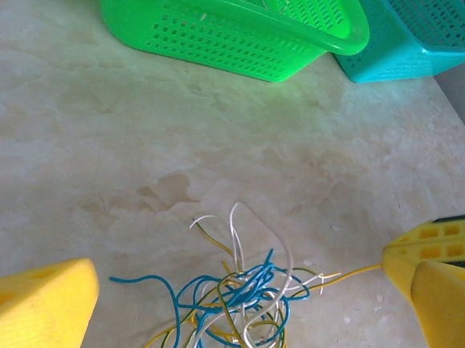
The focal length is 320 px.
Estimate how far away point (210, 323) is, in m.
0.198
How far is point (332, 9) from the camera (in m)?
0.336
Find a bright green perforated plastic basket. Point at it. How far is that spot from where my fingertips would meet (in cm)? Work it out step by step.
Where the fingertips would meet: pixel (254, 276), depth ≈ 9.4 cm
Bright green perforated plastic basket: pixel (159, 10), depth ≈ 22.4 cm
Forward = object depth − fingertip depth = 22.4 − 9.4 = 13.0 cm
Right of the fingertips ≈ -6.7 cm
Down from the fingertips ≈ -14.2 cm
Straight-line distance = √(forward² + right² + down²) = √(13.0² + (-6.7)² + (-14.2)²) = 20.4 cm
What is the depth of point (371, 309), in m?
0.274
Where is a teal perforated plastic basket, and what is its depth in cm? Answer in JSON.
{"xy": [426, 32], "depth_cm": 61.6}
